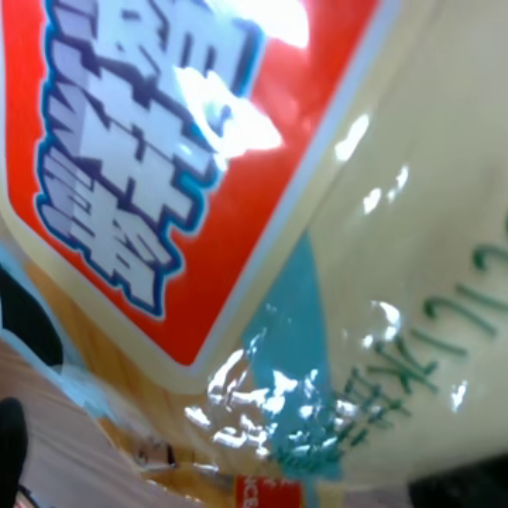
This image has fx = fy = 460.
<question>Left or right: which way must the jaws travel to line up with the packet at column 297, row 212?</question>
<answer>The packet at column 297, row 212? right.</answer>
